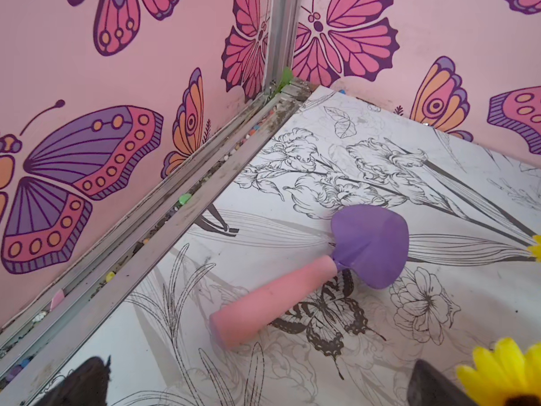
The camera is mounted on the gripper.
How far does the small trowel seen at column 308, row 281 lie from the point of view of this shot? [cm] -> 23.0 centimetres
What's the range from the camera to the surface at column 87, row 384? [cm] -> 7.8 centimetres
Would the surface at column 454, row 6 be more than 20 centimetres from the camera in this shot? Answer yes or no. -> Yes
